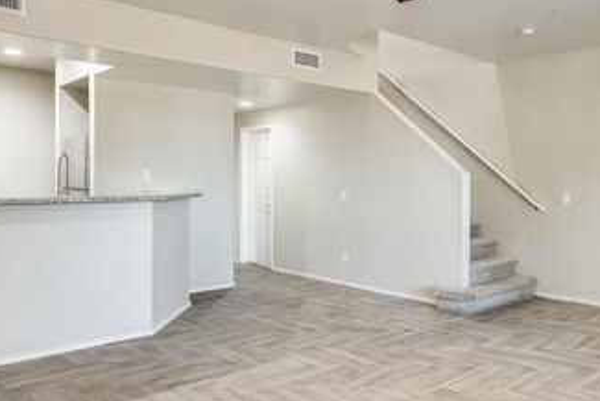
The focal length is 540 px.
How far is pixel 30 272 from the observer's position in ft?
13.5

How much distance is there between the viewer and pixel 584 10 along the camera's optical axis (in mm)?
4246

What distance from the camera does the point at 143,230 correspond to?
4.61m

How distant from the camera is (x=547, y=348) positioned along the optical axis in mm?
4196

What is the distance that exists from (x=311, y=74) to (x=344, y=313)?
2.50 m

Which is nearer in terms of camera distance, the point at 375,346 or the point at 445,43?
the point at 375,346

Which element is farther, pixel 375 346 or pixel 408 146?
pixel 408 146

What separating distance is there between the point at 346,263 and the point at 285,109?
238 centimetres

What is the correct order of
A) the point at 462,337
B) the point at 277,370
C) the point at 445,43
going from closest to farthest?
the point at 277,370 < the point at 462,337 < the point at 445,43

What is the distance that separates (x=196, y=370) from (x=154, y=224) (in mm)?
1380

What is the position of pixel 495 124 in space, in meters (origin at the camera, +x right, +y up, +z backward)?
(2.42, 0.93, -6.44)

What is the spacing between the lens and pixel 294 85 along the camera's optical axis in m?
5.90

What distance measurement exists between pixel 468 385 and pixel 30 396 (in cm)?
271

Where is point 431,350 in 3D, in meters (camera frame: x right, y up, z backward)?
(1.04, -1.17, -4.21)

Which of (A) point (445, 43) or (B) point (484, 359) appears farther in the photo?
(A) point (445, 43)

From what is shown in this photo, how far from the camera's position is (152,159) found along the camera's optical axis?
6111mm

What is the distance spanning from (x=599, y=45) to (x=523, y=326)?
3.01 m

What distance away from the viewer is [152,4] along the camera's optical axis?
441cm

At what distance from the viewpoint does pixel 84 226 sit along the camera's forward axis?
4.32m

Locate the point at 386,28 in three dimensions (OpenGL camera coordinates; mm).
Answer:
(814, 1587, -4891)

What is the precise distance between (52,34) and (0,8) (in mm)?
349

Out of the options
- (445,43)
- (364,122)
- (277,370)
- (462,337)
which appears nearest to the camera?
(277,370)

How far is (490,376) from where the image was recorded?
3622 millimetres
